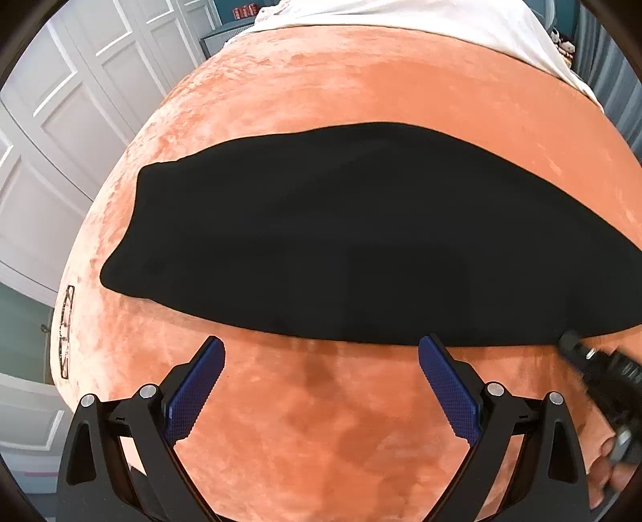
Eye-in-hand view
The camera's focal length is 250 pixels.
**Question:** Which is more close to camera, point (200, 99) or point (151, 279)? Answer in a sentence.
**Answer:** Of point (200, 99) and point (151, 279), the shallower in depth is point (151, 279).

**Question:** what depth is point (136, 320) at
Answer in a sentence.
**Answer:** Measured from the camera, point (136, 320) is 20.5 centimeters away.

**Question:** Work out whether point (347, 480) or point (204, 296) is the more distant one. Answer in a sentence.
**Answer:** Depth comparison of point (347, 480) and point (204, 296): the farther is point (204, 296).

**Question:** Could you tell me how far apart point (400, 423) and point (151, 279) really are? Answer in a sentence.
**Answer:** The distance from point (400, 423) to point (151, 279) is 26.0 centimeters.

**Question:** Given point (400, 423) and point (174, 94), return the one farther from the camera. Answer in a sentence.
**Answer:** Out of point (400, 423) and point (174, 94), the one further from the camera is point (174, 94).

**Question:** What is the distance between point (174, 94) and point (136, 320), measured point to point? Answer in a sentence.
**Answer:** The distance separating point (174, 94) and point (136, 320) is roughly 59.2 centimeters.

